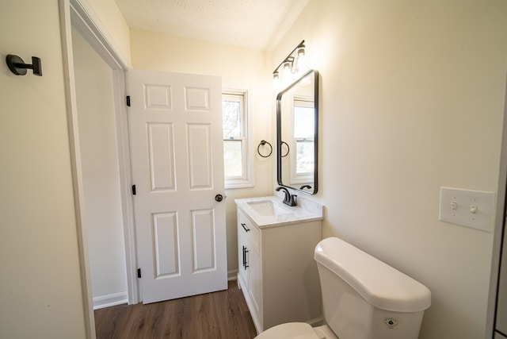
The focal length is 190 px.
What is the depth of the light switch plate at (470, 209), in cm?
64.1
